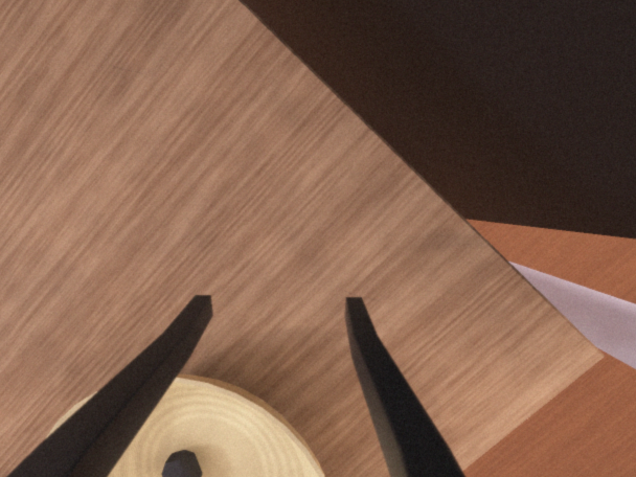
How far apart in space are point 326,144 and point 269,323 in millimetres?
129

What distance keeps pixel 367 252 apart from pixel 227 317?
110mm

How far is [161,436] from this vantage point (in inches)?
9.01

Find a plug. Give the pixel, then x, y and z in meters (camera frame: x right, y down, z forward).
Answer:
(182, 470), at (-0.094, 0.161, 0.213)

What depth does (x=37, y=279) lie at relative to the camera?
227mm

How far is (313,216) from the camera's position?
206 millimetres

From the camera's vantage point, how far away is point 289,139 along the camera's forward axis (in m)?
0.202

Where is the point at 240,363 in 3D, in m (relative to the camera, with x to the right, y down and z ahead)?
(-0.057, 0.091, 0.222)

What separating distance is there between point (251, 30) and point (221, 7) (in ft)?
0.081

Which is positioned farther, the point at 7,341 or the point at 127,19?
the point at 7,341

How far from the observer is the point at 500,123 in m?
0.285

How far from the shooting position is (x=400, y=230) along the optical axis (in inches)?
7.98

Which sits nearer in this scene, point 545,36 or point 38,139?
point 545,36

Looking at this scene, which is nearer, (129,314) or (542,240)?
(129,314)

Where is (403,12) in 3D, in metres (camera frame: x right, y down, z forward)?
(0.074, -0.196, 0.264)

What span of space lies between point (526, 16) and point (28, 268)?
37.6 cm

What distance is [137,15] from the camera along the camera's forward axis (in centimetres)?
20.0

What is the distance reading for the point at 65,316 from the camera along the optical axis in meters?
0.229
